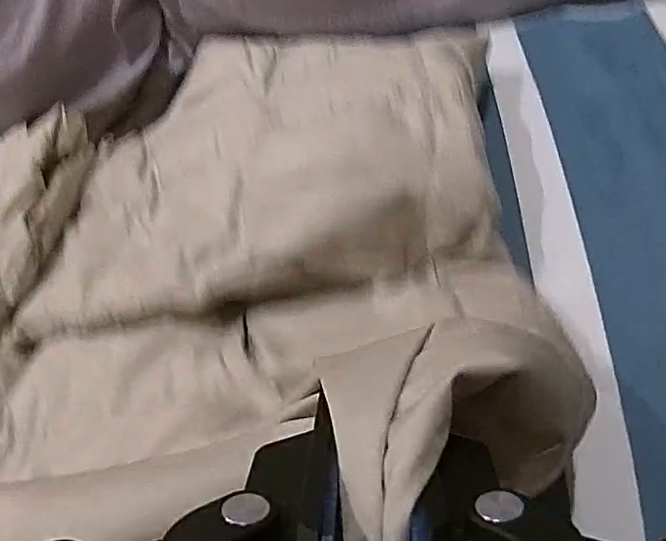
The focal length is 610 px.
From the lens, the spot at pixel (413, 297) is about 10.1 in away.
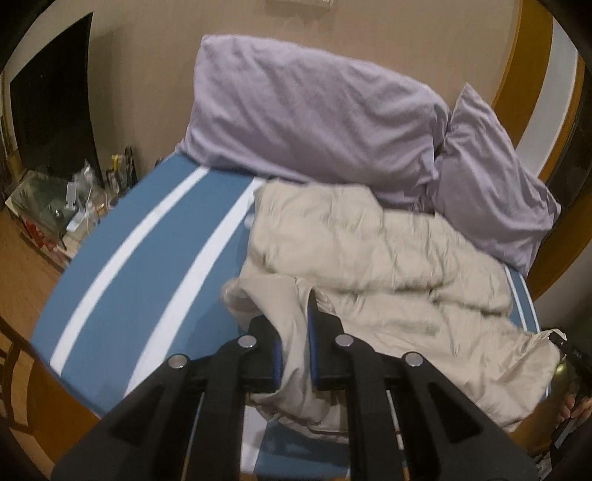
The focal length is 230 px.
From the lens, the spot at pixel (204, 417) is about 1.6 in away.
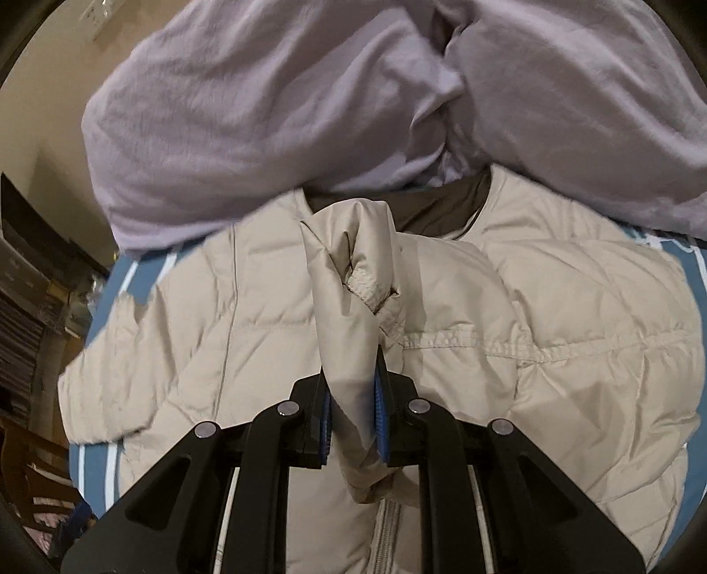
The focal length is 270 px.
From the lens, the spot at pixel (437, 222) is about 9.1 in away.
